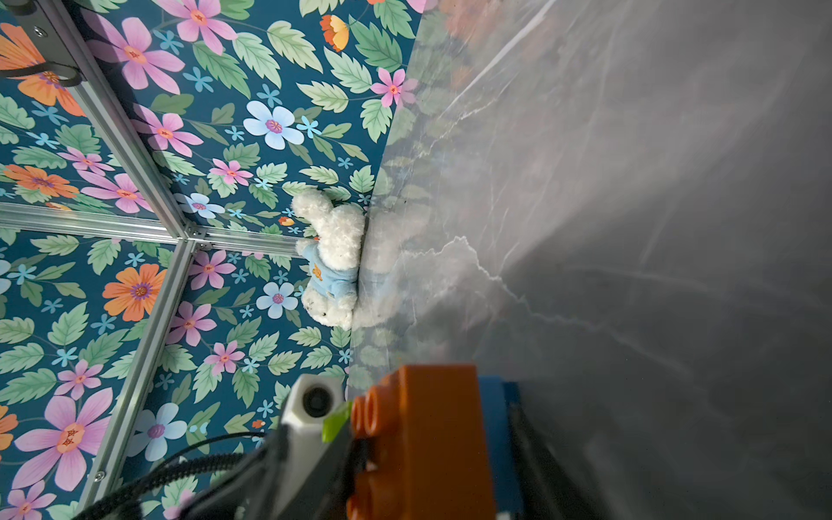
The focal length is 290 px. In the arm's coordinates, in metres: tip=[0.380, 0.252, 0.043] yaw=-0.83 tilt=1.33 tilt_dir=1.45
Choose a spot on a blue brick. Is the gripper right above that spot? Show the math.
Blue brick: at (499, 427)
Where the gripper would land: (517, 415)
Error right in the image ~ 0.016 m, ignoring height (the point only appears left of the landing spot because of the viewpoint)
Error up in the image ~ 0.000 m
Image right, in the arm's axes = (cos(yaw), sin(yaw)) = (cos(-0.83), sin(-0.83)) = (0.675, -0.738)
Image up, in the arm's axes = (-sin(yaw), cos(yaw)) = (0.738, 0.675)
Move = error right * image right + error up * image up = 0.016 * (0.675, -0.738) + 0.000 * (0.738, 0.675) = (0.011, -0.012) m
Target = tip + move = (0.380, 0.252) + (0.011, -0.012) = (0.391, 0.240) m
Length of the move = sqrt(0.011**2 + (-0.012)**2) = 0.016 m
Lined up (within 0.02 m)? 0.016 < 0.02, so yes
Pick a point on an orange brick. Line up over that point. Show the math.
Orange brick: at (427, 441)
Where the gripper would land: (517, 415)
Error right in the image ~ 0.028 m, ignoring height (the point only appears left of the landing spot because of the viewpoint)
Error up in the image ~ 0.000 m
Image right, in the arm's axes = (cos(yaw), sin(yaw)) = (cos(-0.83), sin(-0.83)) = (0.675, -0.738)
Image up, in the arm's axes = (-sin(yaw), cos(yaw)) = (0.738, 0.675)
Move = error right * image right + error up * image up = 0.028 * (0.675, -0.738) + 0.000 * (0.738, 0.675) = (0.019, -0.021) m
Target = tip + move = (0.380, 0.252) + (0.019, -0.021) = (0.399, 0.231) m
Length of the move = sqrt(0.019**2 + (-0.021)**2) = 0.028 m
Lined up to begin with (within 0.02 m)? 0.028 >= 0.02, so no
